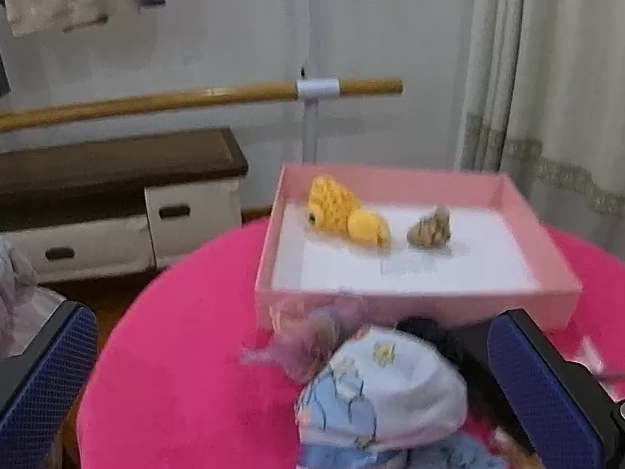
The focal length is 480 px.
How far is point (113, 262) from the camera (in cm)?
145.4
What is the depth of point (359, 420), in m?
0.252
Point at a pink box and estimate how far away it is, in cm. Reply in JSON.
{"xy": [499, 262], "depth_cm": 48.9}
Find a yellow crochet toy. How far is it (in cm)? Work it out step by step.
Position in the image: (332, 211)
Opposite edges: (308, 199), (387, 223)
Size in pixels = sqrt((387 - 308)**2 + (223 - 199)**2) = 83 px
Physical size ~ 9.5 cm
Distance from the camera = focal length * physical size / size in pixels = 480 * 9.5 / 83 = 54.9 cm
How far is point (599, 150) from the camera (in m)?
1.220
